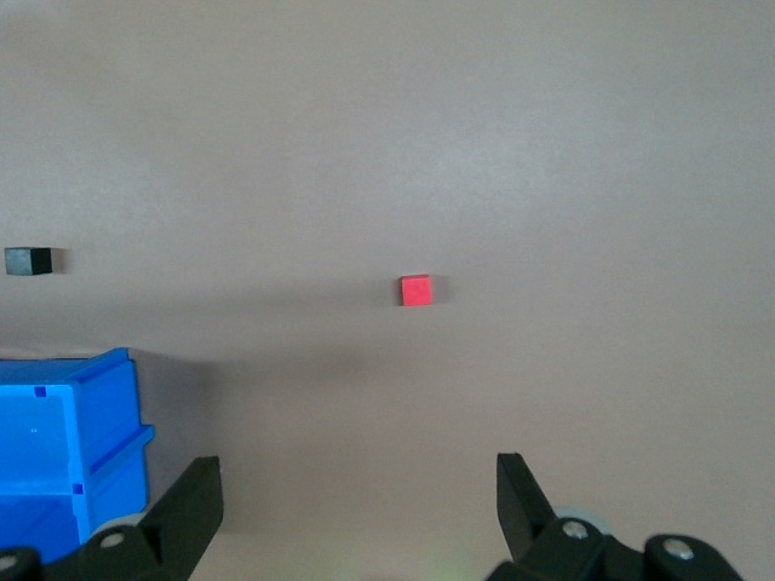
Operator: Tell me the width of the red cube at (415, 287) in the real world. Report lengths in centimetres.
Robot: 4 cm
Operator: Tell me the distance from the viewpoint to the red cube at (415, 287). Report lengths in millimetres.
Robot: 593 mm
